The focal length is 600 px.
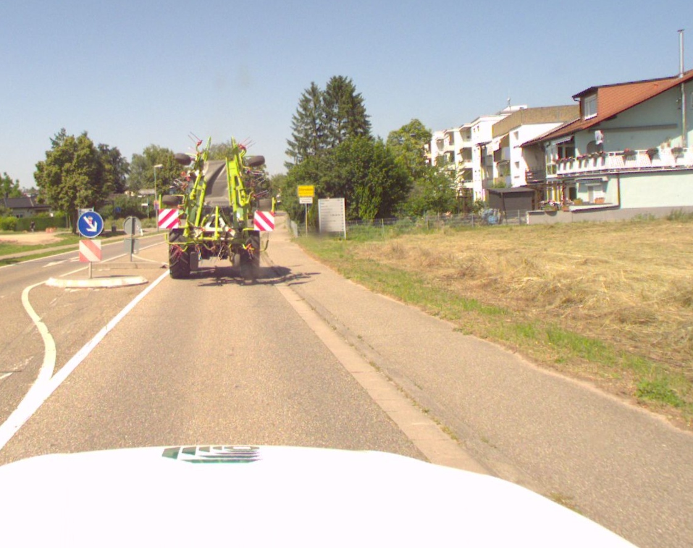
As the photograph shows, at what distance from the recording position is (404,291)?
11849 millimetres

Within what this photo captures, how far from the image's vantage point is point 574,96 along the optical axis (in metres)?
45.9

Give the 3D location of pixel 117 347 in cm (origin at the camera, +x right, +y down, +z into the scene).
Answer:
(-284, 91, 703)

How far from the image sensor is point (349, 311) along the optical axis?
32.1ft

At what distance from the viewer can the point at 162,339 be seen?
24.6ft

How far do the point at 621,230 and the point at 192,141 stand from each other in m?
25.3

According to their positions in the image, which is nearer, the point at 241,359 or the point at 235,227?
the point at 241,359

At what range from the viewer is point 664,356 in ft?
24.5

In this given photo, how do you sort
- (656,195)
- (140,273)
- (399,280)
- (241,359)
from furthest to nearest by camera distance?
1. (656,195)
2. (140,273)
3. (399,280)
4. (241,359)

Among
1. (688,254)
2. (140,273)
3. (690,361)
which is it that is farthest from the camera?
(688,254)

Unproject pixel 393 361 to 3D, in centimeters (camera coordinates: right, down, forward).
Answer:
(39, 87, 660)

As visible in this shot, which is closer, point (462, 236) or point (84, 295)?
point (84, 295)

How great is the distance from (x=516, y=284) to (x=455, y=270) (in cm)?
285

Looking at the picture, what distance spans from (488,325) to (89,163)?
5262 cm

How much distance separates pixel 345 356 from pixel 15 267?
1596 centimetres

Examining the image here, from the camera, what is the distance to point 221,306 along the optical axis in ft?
34.3

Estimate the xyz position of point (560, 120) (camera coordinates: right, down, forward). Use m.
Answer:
(17.18, -13.03, 55.63)

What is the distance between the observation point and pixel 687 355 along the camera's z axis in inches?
297

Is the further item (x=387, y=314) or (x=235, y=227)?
(x=235, y=227)

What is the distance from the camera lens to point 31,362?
19.8ft

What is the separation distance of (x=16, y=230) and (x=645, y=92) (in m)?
61.3

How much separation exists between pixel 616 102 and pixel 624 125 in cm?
179

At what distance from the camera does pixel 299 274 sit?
52.9 ft
